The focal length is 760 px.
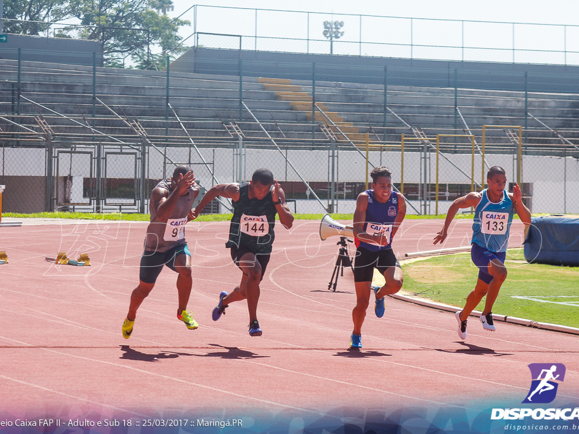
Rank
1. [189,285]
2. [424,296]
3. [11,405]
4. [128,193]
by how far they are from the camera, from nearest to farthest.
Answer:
[11,405] < [189,285] < [424,296] < [128,193]

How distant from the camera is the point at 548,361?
7.86m

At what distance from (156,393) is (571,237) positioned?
14.0m

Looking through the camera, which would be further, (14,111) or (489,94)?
(489,94)

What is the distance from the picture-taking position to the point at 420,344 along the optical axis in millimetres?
8878

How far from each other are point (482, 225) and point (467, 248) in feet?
43.4

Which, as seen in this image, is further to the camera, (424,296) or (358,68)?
(358,68)

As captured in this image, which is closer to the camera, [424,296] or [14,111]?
[424,296]

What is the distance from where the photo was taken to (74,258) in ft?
57.5

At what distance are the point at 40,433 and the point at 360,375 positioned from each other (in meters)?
2.99

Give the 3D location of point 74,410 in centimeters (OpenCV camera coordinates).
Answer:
(-152, 137, 536)

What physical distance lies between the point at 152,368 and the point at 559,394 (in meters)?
3.52

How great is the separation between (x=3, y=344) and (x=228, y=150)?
2860cm

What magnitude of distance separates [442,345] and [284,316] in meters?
2.64

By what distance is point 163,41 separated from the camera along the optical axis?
3008 inches

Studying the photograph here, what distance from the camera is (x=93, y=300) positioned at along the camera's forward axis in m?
11.5

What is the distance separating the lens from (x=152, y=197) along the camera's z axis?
26.9 feet

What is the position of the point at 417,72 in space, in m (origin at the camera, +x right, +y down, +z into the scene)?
(9.81, -11.12, 58.43)

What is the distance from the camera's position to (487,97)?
49.4 m

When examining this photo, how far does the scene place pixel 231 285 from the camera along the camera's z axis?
14.0 metres

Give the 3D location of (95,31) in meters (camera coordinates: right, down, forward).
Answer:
(-18.61, -17.76, 72.77)

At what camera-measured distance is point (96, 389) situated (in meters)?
6.00

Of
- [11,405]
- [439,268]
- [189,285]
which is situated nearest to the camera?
[11,405]
